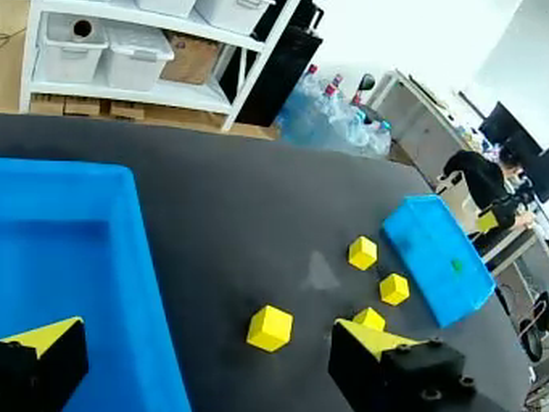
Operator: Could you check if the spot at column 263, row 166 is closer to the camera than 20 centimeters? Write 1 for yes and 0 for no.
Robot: 0
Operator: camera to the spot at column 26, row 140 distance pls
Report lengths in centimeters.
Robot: Looks like 30.5 centimeters.
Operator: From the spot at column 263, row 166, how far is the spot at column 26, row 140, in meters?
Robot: About 0.333 meters, straight-line.
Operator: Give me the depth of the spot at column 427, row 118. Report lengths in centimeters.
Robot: Looks like 287.8 centimeters.
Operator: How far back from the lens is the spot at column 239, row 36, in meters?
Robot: The camera is 1.449 meters from the spot at column 239, row 36.
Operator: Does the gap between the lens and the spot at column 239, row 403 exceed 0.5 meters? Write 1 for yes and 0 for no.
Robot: 0
